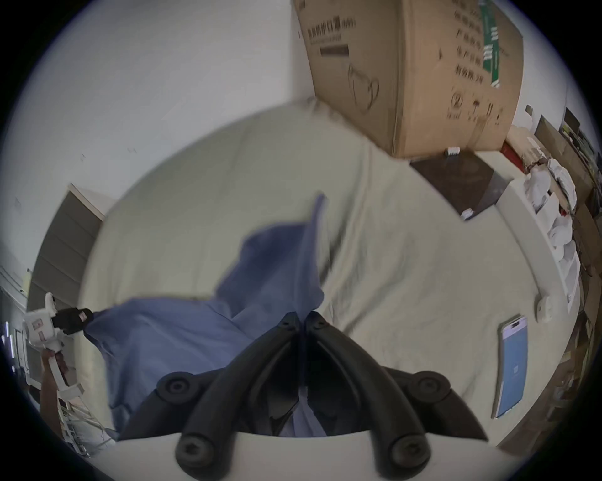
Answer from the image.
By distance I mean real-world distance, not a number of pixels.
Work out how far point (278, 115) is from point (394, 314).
Approximately 27.7 inches.
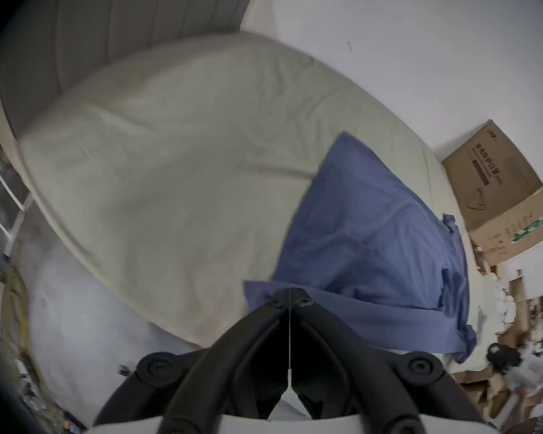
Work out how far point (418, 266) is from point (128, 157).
Approximately 22.6 inches.
